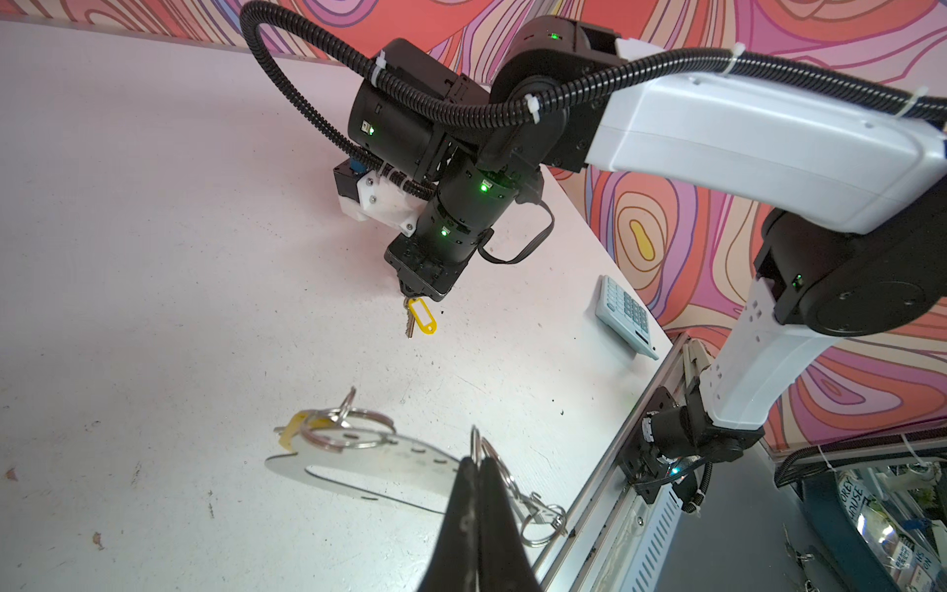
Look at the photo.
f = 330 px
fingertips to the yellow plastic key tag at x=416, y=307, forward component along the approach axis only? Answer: 28.1 centimetres
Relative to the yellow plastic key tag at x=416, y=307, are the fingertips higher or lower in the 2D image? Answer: lower
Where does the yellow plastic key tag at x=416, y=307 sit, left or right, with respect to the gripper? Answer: left
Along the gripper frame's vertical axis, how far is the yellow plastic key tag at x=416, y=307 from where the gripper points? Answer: 10.3 centimetres down
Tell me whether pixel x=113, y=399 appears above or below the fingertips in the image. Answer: above
